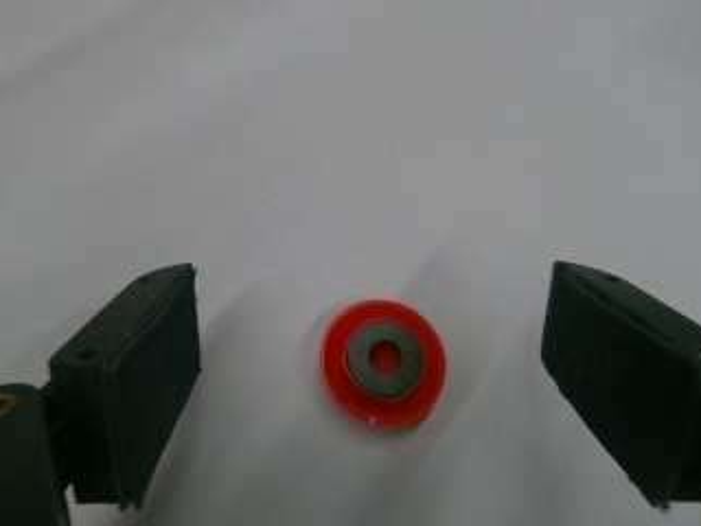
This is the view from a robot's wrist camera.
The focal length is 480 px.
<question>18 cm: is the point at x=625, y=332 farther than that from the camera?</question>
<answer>No.</answer>
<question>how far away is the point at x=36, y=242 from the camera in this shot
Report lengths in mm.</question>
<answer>Its depth is about 116 mm.</answer>
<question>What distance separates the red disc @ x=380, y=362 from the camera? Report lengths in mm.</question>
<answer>Looks like 112 mm.</answer>
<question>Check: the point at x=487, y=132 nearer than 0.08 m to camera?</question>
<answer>No.</answer>
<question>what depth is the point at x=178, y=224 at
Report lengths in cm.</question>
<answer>12.5 cm.</answer>
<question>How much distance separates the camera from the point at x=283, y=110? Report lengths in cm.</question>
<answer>Depth: 14.9 cm.</answer>
